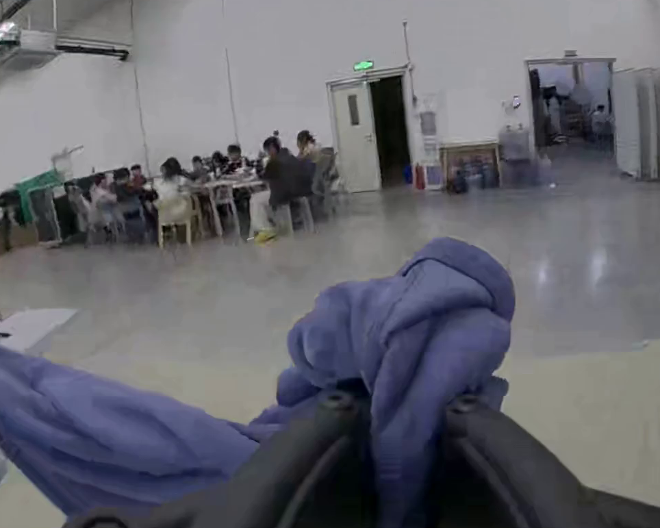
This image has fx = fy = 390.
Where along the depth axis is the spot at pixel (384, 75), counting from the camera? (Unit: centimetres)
620.8 centimetres, roughly.

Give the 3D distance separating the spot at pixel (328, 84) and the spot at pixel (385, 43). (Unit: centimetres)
Best guess: 127.9 centimetres.

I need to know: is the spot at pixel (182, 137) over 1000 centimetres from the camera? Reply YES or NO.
NO.

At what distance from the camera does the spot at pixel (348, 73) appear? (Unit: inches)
The spot at pixel (348, 73) sits about 252.0 inches away.

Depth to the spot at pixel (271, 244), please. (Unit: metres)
That's 4.774 metres.

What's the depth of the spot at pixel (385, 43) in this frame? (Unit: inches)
It's 237.6 inches away.

